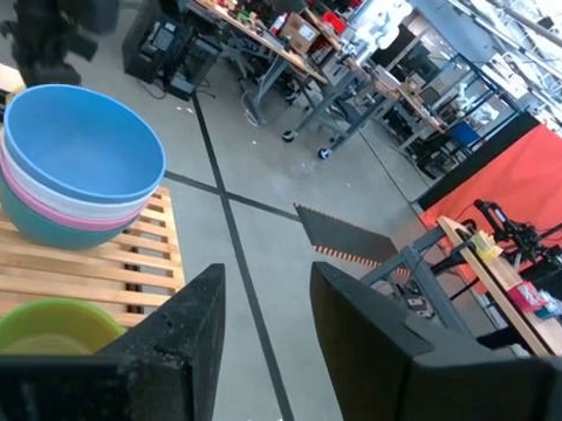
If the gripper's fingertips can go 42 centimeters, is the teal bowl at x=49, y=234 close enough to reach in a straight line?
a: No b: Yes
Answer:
b
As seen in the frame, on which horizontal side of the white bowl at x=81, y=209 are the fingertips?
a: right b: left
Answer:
a
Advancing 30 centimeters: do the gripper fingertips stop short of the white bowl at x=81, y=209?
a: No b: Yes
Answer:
a
